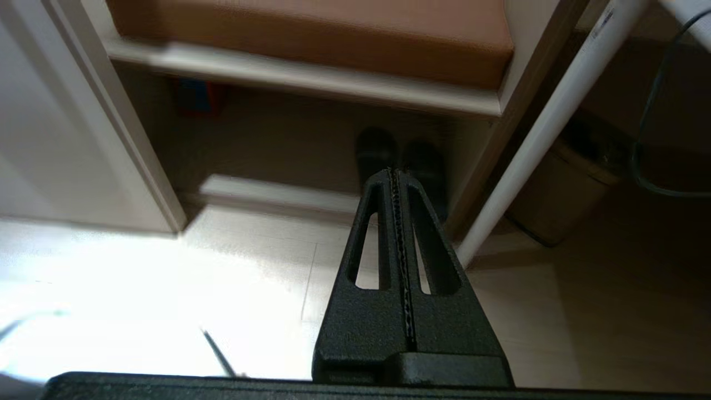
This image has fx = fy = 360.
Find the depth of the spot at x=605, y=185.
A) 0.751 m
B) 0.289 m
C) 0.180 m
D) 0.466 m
A
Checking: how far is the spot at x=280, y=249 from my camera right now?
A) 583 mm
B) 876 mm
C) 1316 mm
B
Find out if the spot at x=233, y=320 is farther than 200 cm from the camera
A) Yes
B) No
B
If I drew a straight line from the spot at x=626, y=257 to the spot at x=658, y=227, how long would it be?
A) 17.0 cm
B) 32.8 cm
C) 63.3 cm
A
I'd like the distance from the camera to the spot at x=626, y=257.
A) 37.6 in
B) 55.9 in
A
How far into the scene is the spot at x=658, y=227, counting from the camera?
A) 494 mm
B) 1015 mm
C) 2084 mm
B
